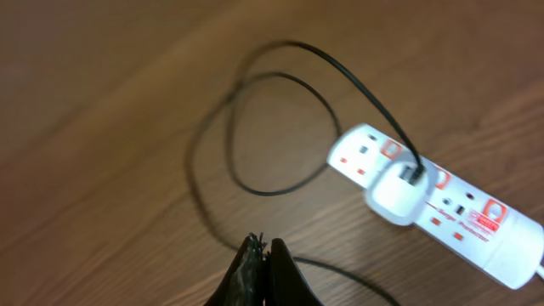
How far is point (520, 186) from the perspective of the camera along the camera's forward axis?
0.938 feet

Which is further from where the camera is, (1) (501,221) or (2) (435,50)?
(2) (435,50)

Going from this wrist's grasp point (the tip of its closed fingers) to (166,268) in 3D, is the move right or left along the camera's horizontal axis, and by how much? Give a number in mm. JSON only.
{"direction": "left", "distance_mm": 141}

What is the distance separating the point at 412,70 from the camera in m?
0.35

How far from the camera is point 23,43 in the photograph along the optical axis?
38.1 centimetres

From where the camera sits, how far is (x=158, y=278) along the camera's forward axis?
37.3cm

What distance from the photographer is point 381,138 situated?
317mm

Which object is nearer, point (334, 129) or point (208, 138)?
point (334, 129)

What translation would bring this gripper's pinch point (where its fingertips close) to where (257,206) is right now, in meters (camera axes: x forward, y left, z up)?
(0.266, 0.015, -0.038)

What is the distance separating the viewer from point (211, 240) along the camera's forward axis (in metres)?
0.37

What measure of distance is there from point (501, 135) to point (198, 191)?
377 millimetres

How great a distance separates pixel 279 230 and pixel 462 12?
37.0 centimetres

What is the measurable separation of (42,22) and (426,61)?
1.687ft

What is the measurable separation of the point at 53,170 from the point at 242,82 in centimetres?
37.6

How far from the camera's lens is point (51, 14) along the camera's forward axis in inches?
14.54

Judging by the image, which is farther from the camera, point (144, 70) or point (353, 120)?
point (144, 70)

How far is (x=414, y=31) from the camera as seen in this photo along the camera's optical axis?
0.37 meters

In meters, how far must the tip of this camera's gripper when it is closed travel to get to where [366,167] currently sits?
0.24

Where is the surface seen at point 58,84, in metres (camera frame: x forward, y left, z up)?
(0.450, 0.349, 0.110)

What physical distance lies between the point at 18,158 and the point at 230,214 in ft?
1.50

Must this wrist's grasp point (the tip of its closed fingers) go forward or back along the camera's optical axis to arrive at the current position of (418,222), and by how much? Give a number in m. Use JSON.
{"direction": "forward", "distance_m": 0.188}

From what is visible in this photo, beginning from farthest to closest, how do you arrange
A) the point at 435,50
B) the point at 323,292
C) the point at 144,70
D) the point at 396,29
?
the point at 144,70
the point at 396,29
the point at 435,50
the point at 323,292

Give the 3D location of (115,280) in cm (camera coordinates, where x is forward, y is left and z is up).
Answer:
(39.0, 22.1, -18.5)

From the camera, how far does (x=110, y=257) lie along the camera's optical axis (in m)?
0.40

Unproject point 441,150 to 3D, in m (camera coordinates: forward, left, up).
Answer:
(0.317, -0.199, 0.001)

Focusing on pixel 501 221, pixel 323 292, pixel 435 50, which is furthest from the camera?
pixel 435 50

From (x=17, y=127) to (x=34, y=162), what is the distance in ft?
0.23
